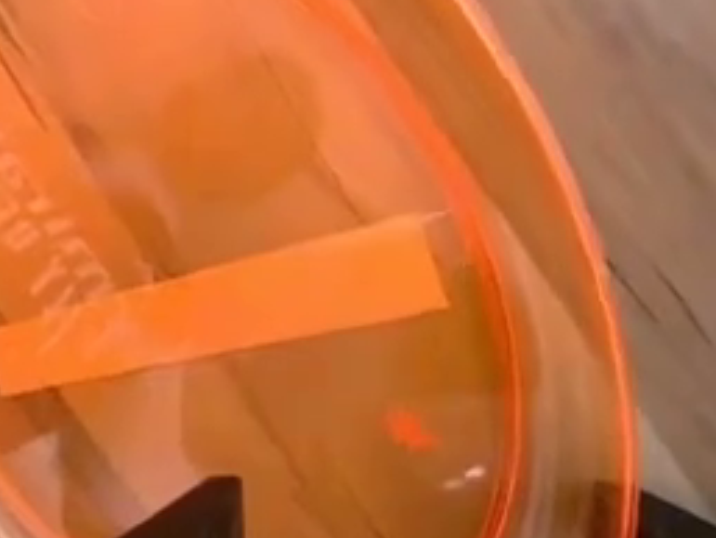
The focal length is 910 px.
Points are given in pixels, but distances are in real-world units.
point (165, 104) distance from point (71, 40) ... 17 mm
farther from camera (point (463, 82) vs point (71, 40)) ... Point (71, 40)
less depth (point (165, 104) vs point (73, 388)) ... Point (165, 104)
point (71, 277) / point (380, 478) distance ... 55 mm
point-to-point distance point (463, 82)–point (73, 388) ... 82 mm
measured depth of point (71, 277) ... 135 mm
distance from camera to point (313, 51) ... 106 mm
